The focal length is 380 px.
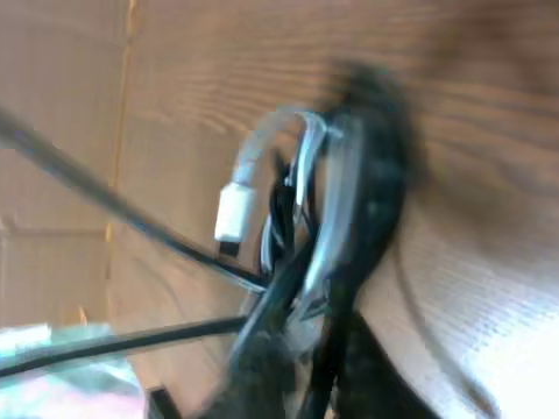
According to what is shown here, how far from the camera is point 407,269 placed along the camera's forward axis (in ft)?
0.76

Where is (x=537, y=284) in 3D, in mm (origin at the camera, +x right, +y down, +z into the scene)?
(123, 36, 170)

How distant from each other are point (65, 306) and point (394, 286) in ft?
2.64

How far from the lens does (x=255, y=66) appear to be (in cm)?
38.2

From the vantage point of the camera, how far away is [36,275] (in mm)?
786

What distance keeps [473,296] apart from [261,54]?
0.29 meters

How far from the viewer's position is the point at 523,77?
6.96 inches

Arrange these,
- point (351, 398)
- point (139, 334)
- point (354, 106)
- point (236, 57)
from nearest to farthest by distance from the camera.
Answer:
point (351, 398), point (354, 106), point (236, 57), point (139, 334)

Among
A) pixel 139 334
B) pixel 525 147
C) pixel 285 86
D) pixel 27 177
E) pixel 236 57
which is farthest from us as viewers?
pixel 27 177

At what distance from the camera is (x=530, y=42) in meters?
0.17

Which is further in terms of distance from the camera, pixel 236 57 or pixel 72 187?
pixel 72 187

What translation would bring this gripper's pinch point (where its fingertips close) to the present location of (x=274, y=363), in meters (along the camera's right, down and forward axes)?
(-0.008, -0.005, -0.023)

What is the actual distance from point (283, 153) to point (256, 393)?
0.948 ft

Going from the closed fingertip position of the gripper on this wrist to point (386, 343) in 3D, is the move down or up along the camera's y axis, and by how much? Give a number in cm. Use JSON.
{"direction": "down", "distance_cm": 5.4}

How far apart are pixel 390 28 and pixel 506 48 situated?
0.08 metres

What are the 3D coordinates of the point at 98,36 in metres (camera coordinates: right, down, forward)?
(-0.336, -0.324, 0.729)

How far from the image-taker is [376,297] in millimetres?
250

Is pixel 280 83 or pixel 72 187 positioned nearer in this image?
pixel 280 83

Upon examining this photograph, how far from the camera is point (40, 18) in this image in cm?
67.7

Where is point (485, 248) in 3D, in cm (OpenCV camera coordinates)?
(10.9, 2.1, 19.1)

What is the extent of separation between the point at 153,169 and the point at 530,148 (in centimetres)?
56.3

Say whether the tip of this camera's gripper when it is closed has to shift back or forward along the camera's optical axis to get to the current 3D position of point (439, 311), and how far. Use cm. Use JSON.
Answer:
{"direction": "forward", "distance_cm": 11.7}

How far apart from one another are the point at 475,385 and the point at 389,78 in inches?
7.52

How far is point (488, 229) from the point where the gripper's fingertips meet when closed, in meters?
0.14

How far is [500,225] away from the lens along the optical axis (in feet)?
0.61

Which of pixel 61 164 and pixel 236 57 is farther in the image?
pixel 61 164

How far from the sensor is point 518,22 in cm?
17.9
